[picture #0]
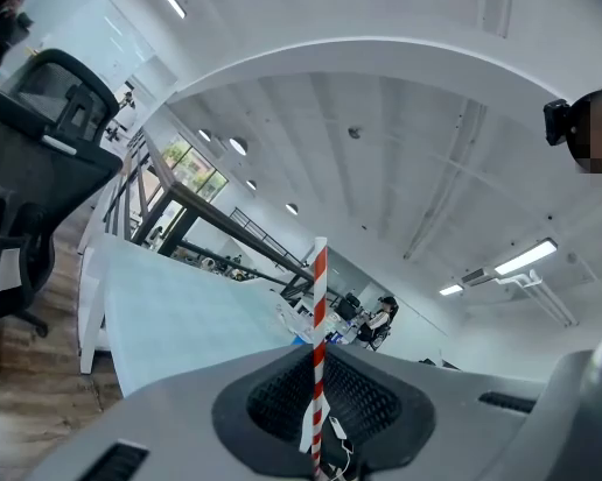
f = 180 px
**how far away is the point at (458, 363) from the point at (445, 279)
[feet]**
8.5 ft

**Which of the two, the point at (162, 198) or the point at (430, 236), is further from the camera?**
Farther: the point at (430, 236)

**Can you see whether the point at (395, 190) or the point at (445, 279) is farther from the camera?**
The point at (445, 279) is the farther one.

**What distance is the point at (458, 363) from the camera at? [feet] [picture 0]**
About 9.7 ft from the camera.

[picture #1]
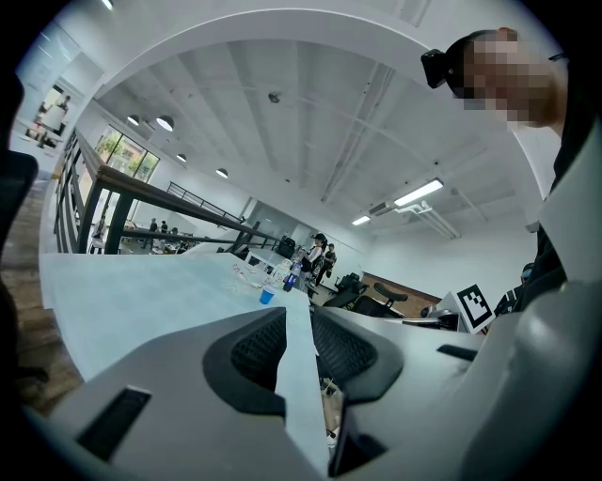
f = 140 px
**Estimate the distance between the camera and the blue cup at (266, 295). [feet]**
Approximately 2.3 ft.

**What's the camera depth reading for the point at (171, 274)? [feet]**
About 1.5 ft.

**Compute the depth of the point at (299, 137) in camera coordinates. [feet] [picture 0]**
Roughly 14.0 ft from the viewpoint.

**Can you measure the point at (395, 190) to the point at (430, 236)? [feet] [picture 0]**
About 4.7 ft apart.

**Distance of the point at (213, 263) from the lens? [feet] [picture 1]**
Roughly 2.7 ft from the viewpoint.

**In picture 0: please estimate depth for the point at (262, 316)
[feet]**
2.8 ft from the camera.

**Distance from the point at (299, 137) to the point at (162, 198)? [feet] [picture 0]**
~14.4 ft

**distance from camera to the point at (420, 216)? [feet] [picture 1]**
It's 8.2 ft away.

